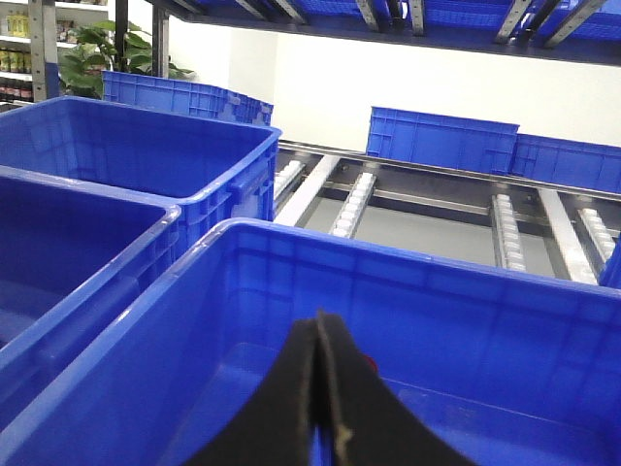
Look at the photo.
Which is farther from the spot the photo was taken from, point (181, 428) or point (104, 143)?
=> point (104, 143)
Which is at less depth: point (435, 287) or point (50, 268)?
=> point (435, 287)
What's the depth to point (435, 145) (centimeters)?
=> 144.6 centimeters
Of point (154, 359) and point (557, 443), which sits deeper in the scene?
=> point (557, 443)
